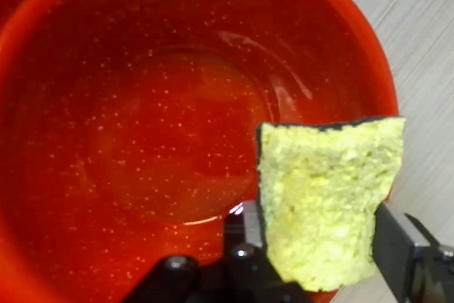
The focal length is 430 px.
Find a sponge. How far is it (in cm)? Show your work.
Location: (329, 197)
Edges: (261, 208), (380, 203)
Span in the image = sqrt((380 - 261)**2 + (208 - 203)**2) = 119 px
Actual span ~ 4.4 cm
Depth = focal length * actual span / span in the image = 430 * 4.4 / 119 = 15.9 cm
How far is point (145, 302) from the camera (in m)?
0.10
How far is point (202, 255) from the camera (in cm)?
22.0
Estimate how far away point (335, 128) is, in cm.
15.1
